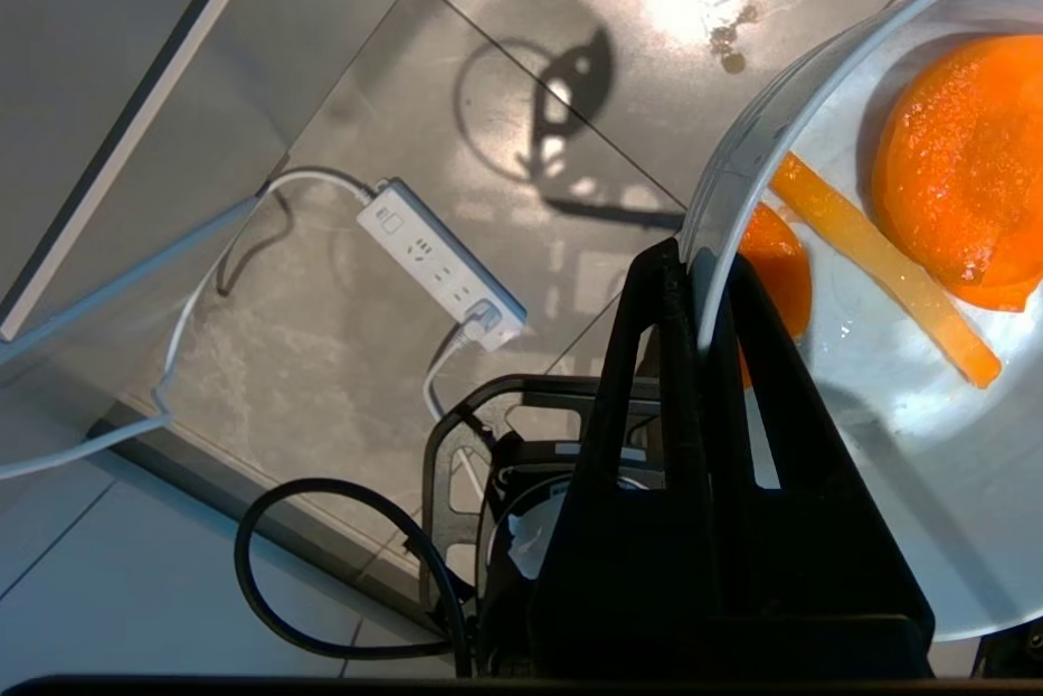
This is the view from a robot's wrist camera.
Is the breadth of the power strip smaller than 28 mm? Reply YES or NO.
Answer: NO.
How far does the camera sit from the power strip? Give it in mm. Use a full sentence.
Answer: Measured from the camera, the power strip is 773 mm away.
